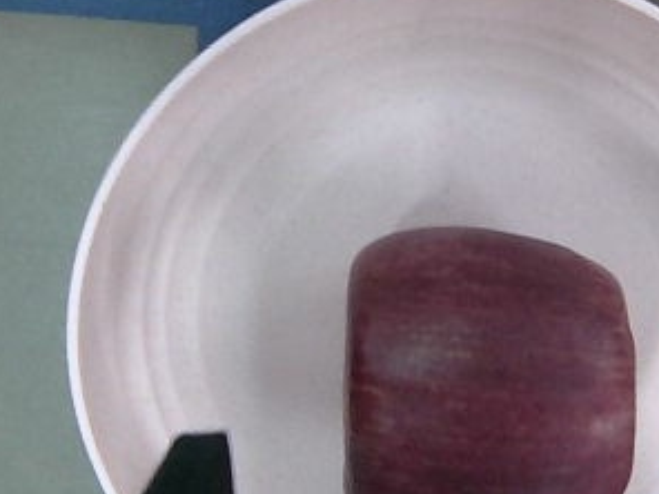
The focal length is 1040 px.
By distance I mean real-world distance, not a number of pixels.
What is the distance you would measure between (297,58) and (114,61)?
52mm

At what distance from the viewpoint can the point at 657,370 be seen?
282 millimetres

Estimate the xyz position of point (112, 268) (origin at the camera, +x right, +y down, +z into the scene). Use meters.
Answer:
(-0.054, 0.005, 0.273)

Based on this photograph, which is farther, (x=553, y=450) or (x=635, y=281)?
(x=635, y=281)

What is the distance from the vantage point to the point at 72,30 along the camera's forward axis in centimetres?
27.9

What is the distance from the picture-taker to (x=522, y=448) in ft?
0.686

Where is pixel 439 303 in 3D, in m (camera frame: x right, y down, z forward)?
(0.023, 0.012, 0.216)

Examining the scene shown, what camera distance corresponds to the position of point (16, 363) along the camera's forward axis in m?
0.303

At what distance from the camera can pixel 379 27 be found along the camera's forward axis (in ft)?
0.845

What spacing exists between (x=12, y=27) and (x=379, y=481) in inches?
6.07

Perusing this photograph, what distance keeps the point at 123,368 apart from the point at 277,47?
0.307ft

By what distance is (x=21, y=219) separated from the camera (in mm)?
293

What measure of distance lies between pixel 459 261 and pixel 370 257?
0.022 m

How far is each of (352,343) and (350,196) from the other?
66 millimetres

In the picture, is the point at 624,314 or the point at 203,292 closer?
the point at 624,314

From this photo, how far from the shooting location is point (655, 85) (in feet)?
0.823

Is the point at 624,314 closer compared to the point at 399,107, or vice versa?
the point at 624,314

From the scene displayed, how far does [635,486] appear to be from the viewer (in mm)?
289

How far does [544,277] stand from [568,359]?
2.1 centimetres

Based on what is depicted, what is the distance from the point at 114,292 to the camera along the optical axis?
27.6cm

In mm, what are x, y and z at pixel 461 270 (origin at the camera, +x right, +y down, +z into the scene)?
(28, 5, 222)
